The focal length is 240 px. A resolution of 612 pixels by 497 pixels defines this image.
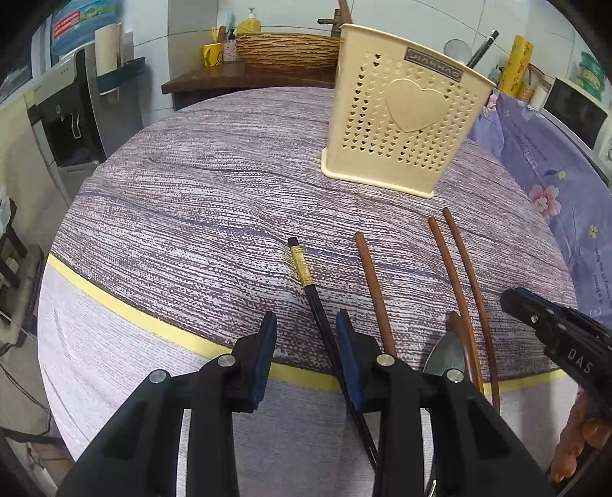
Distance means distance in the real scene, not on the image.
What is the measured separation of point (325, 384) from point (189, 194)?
0.19m

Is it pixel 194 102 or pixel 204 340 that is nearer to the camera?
pixel 204 340

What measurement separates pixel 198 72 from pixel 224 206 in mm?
801

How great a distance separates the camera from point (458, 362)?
115 mm

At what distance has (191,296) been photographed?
143mm

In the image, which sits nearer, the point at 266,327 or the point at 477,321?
the point at 266,327

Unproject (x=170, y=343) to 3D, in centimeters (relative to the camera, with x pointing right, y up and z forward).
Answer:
(-8.5, -5.4, 12.1)

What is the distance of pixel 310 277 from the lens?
0.16 metres

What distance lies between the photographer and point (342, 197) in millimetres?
211

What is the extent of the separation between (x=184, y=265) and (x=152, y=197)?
97 millimetres

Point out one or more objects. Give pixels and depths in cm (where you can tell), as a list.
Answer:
- gold band [301,263]
- raised heart [405,114]: 16.1 cm

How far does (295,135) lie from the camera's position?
0.28 m

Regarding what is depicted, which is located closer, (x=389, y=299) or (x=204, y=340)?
(x=204, y=340)

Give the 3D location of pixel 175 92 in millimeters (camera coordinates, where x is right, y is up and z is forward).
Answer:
(-422, 530, 527)

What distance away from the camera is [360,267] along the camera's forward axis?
171 mm

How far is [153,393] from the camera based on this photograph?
56mm

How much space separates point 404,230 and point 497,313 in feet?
0.40

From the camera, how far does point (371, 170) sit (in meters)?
0.22
